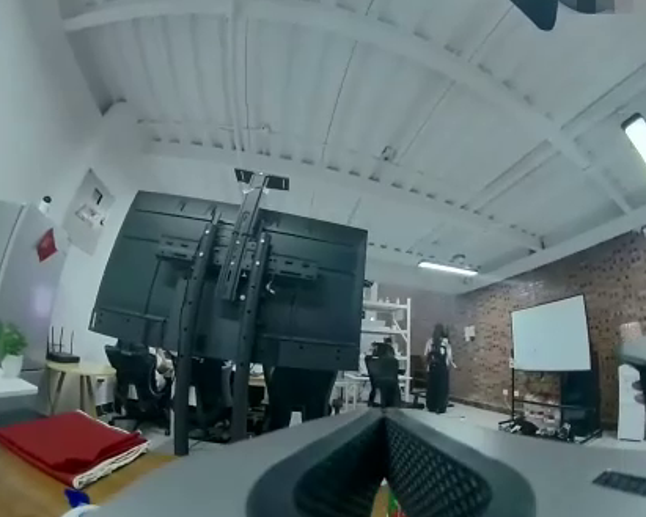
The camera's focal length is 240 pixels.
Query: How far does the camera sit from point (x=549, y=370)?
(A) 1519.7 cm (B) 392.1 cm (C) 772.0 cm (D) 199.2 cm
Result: D
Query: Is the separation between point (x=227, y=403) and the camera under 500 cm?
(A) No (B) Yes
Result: B
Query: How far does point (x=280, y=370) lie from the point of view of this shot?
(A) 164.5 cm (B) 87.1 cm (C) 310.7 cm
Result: A
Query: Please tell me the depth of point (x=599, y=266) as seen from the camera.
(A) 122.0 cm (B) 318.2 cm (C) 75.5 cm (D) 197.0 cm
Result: D
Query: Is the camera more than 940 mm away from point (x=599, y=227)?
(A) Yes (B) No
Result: A
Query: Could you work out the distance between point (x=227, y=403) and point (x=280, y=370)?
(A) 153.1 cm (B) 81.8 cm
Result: B
